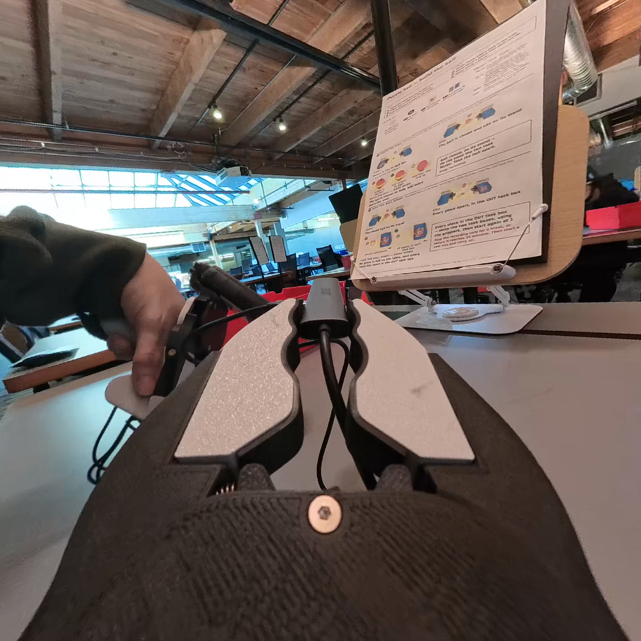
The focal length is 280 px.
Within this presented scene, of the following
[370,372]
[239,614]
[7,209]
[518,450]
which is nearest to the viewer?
[239,614]

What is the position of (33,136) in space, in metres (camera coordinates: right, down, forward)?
(-3.972, -2.560, 3.939)

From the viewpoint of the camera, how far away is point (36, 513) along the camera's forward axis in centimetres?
23.9

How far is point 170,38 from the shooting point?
10.063 ft

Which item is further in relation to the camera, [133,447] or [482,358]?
[482,358]

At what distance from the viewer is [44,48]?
108.16 inches

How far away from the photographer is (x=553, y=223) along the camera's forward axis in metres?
0.332

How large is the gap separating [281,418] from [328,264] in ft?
16.356

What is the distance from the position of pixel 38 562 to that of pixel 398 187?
614 mm

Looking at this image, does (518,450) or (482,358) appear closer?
(518,450)

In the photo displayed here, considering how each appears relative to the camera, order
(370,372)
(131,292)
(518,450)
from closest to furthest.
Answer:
1. (518,450)
2. (370,372)
3. (131,292)

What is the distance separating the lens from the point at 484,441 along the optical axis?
66 millimetres

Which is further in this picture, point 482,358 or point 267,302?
point 482,358

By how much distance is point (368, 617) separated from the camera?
39 mm

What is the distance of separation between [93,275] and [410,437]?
0.302m

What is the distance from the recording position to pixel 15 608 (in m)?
0.164

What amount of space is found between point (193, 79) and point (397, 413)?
4639 mm

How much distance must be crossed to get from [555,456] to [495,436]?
0.591 ft

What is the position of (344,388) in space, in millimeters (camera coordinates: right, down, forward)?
(31, 85, 346)

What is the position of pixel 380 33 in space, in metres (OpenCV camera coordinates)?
(0.173, -0.811, 0.782)

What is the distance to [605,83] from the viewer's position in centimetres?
476.2

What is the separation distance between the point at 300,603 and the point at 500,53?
678 millimetres

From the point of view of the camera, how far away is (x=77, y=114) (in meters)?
3.945
